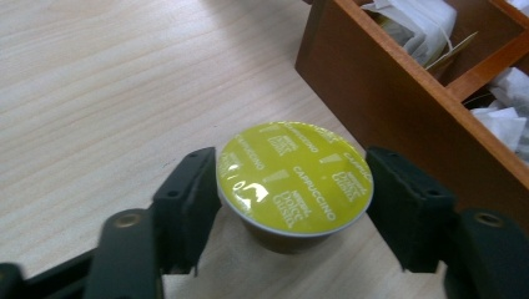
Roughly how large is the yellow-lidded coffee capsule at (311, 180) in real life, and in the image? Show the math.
Physical size ≈ 4.6 cm
Opposite edges: (217, 165), (372, 191)
Size in pixels = √((372 - 217)² + (191 - 165)²) = 157 px
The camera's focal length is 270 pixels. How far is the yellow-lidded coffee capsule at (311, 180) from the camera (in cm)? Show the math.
Distance from the camera = focal length · physical size / size in pixels = 270 · 4.6 / 157 = 7.9 cm
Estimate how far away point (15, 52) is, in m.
0.139
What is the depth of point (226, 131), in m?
0.135
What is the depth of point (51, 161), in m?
0.119
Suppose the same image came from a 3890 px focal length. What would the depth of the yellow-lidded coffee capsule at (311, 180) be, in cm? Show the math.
Distance from the camera = focal length · physical size / size in pixels = 3890 · 4.6 / 157 = 114.0 cm
